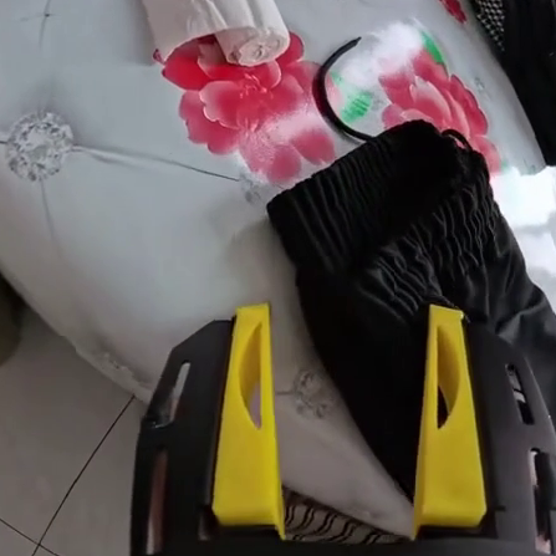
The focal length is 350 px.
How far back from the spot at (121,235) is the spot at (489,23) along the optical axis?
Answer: 240 millimetres.
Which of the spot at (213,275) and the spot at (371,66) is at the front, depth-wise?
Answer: The spot at (213,275).
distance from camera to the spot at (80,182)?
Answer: 153 millimetres.
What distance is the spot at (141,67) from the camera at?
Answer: 170 millimetres.
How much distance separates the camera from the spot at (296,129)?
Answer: 216 millimetres.
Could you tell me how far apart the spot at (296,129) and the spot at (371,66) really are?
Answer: 118 millimetres.
